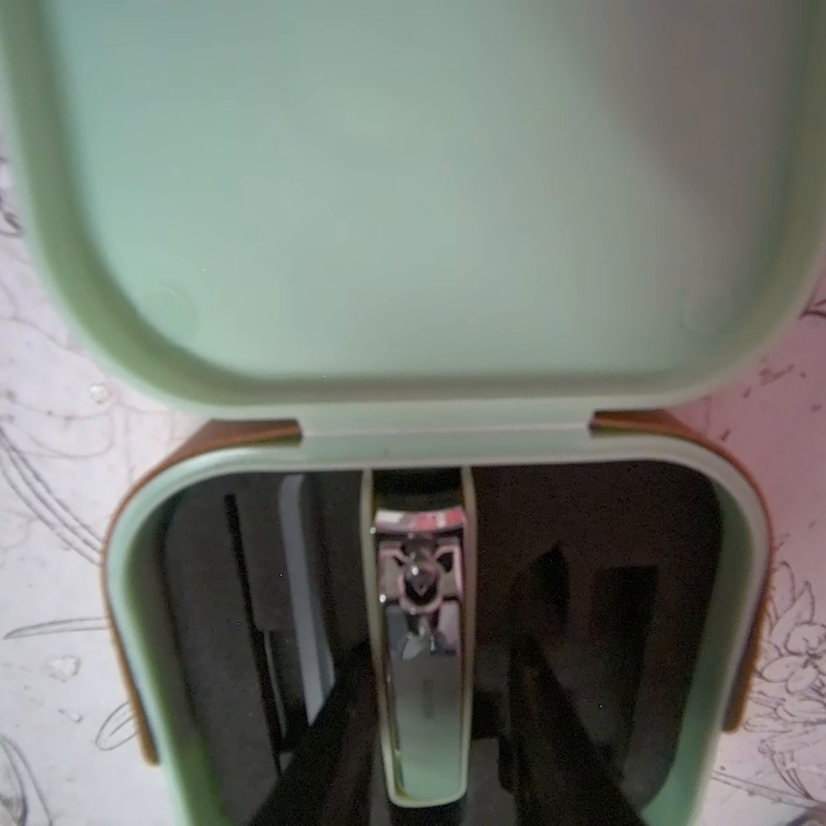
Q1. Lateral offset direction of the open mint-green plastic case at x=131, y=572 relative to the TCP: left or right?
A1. Left, I think.

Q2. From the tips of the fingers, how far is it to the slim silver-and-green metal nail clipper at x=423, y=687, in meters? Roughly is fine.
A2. Roughly 0.01 m.

